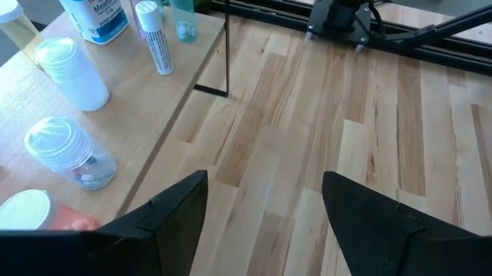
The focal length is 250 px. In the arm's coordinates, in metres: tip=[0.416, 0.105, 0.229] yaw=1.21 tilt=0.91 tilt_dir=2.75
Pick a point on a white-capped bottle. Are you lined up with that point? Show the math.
White-capped bottle: at (146, 15)
Where the gripper would land if lowered vertically: (250, 256)
Error right in the image ~ -0.094 m
Error up in the image ~ 0.157 m
Image right, in the arm's axes = (cos(yaw), sin(yaw)) = (cos(1.21), sin(1.21)) = (0.353, 0.936)
Image up, in the arm's axes = (-sin(yaw), cos(yaw)) = (-0.936, 0.353)
Move = error right * image right + error up * image up = -0.094 * (0.353, 0.936) + 0.157 * (-0.936, 0.353) = (-0.180, -0.033) m
Goal = tip + move = (0.416, 0.105) + (-0.180, -0.033) = (0.236, 0.072) m
Distance to move = sqrt((-0.180)**2 + (-0.033)**2) = 0.183 m
Lined up (within 0.02 m)? 0.183 >= 0.02, so no
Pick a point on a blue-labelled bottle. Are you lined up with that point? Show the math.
Blue-labelled bottle: at (188, 31)
Where the gripper would land if lowered vertically: (250, 256)
Error right in the image ~ -0.075 m
Error up in the image ~ 0.215 m
Image right, in the arm's axes = (cos(yaw), sin(yaw)) = (cos(1.21), sin(1.21)) = (0.353, 0.936)
Image up, in the arm's axes = (-sin(yaw), cos(yaw)) = (-0.936, 0.353)
Move = error right * image right + error up * image up = -0.075 * (0.353, 0.936) + 0.215 * (-0.936, 0.353) = (-0.228, 0.006) m
Goal = tip + move = (0.416, 0.105) + (-0.228, 0.006) = (0.188, 0.111) m
Distance to move = sqrt((-0.228)**2 + 0.006**2) = 0.228 m
Lined up (within 0.02 m)? 0.228 >= 0.02, so no
